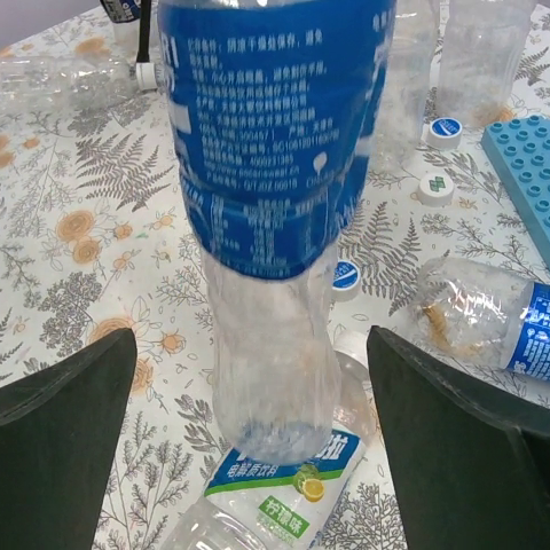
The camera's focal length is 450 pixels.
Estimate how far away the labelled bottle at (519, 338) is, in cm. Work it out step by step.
Actual size ≈ 5.5 cm
Endpoints: (511, 370), (535, 282)
Size in pixels = √((535 - 511)² + (370 - 282)²) = 91 px
Depth = focal length · actual size / size in pixels = 450 · 5.5 / 91 = 27.2 cm
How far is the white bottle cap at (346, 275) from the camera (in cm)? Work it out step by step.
Actual size ≈ 3.2 cm
Endpoints: (346, 260), (346, 300)
Size in pixels = 300 - 260 = 40 px
Depth = focal length · actual size / size in pixels = 450 · 3.2 / 40 = 36.0 cm
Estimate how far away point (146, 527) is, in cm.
28.8
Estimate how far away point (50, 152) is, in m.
0.530
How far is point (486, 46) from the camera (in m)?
0.366
